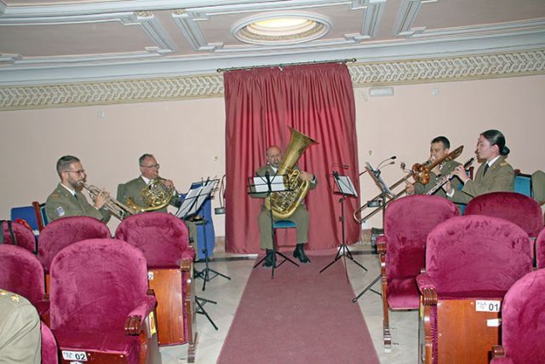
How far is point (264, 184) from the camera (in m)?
4.797
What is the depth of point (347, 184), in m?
4.836
